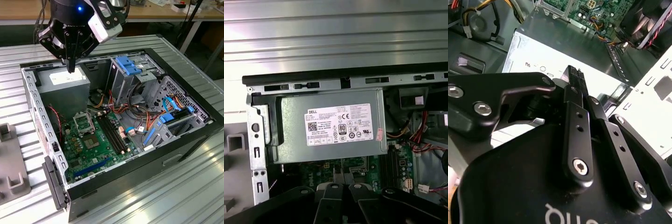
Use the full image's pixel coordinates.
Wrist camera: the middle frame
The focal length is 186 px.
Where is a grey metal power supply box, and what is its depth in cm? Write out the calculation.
Location: (291, 140)
Edges: (282, 130), (384, 120)
Size in the image = sqrt((384 - 282)**2 + (130 - 120)**2) = 102 px
Actual size ~ 11.9 cm
Depth = focal length * actual size / size in the image = 186 * 11.9 / 102 = 21.7 cm
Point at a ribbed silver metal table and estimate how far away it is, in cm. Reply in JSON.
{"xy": [327, 32], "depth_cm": 36.9}
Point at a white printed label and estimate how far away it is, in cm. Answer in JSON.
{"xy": [338, 126], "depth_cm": 21.6}
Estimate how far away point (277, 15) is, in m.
0.36
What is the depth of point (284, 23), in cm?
36.6
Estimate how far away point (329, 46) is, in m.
0.37
